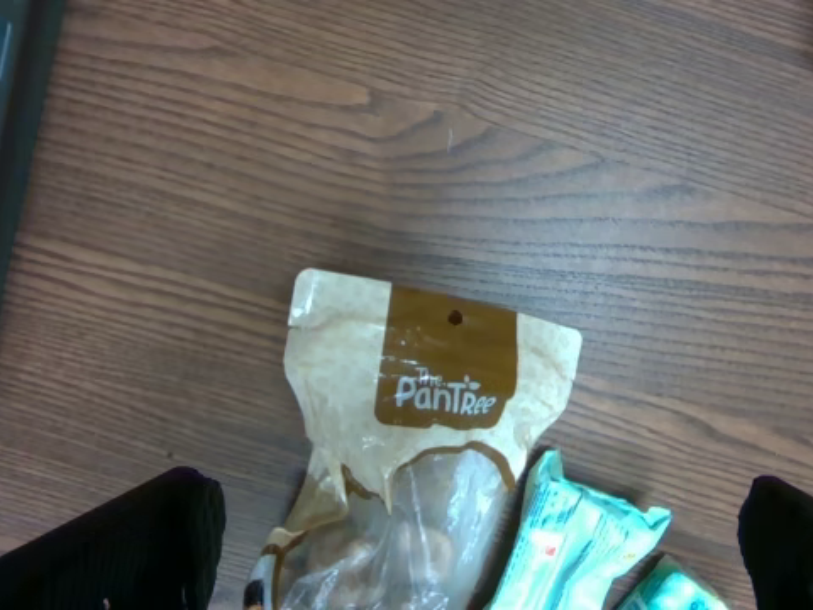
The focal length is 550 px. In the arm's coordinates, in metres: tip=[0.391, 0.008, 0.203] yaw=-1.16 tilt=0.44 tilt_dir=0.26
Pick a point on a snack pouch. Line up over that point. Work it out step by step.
Snack pouch: at (431, 373)
Where the gripper would land: (448, 373)
Error right in the image ≈ -0.009 m
Error up in the image ≈ 0.000 m
Image right, in the arm's axes = (cos(yaw), sin(yaw)) = (cos(-1.16), sin(-1.16)) = (0.399, -0.917)
Image up, in the arm's axes = (-sin(yaw), cos(yaw)) = (0.917, 0.399)
Move = error right · image right + error up · image up = -0.009 · (0.399, -0.917) + 0.000 · (0.917, 0.399) = (-0.004, 0.008) m
New position = tip + move = (0.391, 0.008) + (-0.004, 0.008) = (0.387, 0.016) m
Length of the move = √((-0.004)² + 0.008²) = 0.009 m
Lined up already (within 0.02 m)? 0.009 < 0.02, so yes
